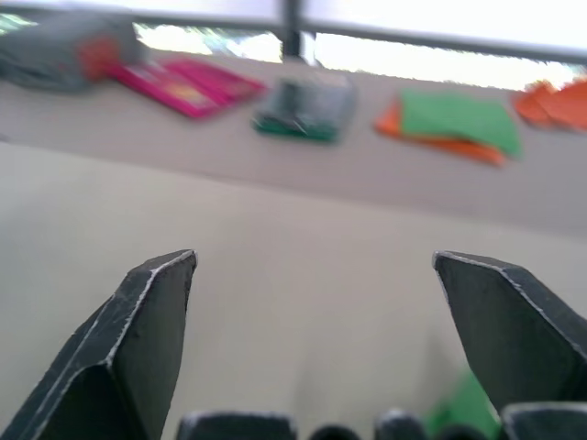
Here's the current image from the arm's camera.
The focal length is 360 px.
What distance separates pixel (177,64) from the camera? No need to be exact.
Somewhere near 48 centimetres.
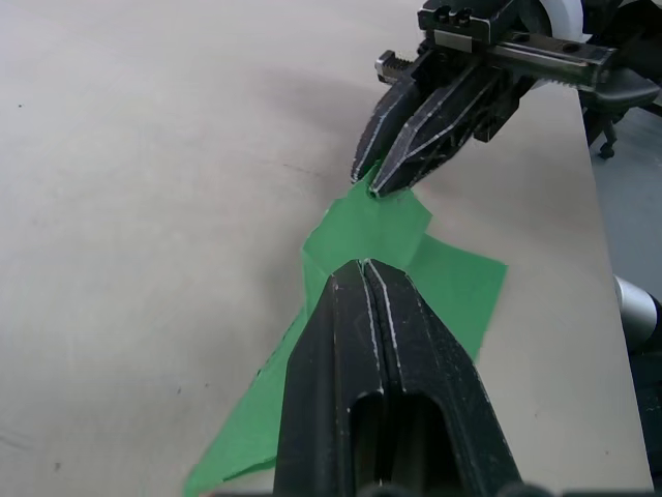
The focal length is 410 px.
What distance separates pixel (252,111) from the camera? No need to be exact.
Somewhere near 23 centimetres.
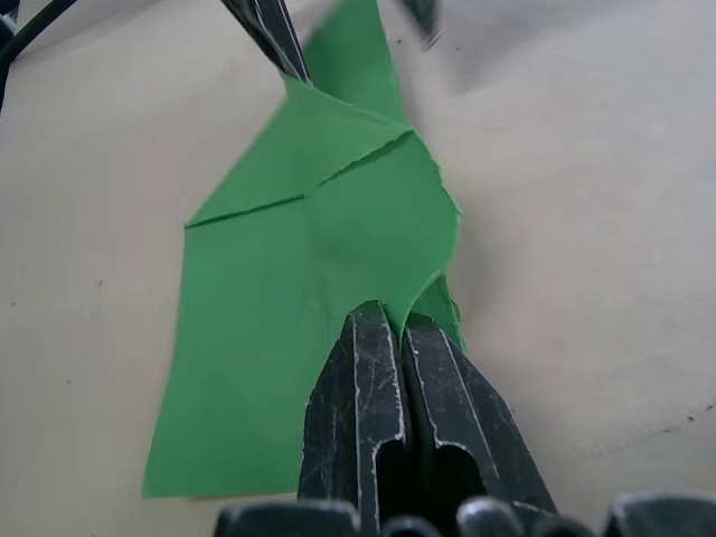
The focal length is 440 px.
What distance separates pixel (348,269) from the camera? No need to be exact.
Somewhere near 12 centimetres.
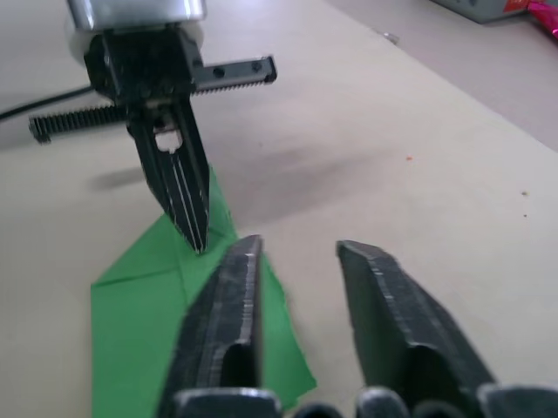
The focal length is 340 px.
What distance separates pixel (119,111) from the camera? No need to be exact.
Somewhere near 17 centimetres.
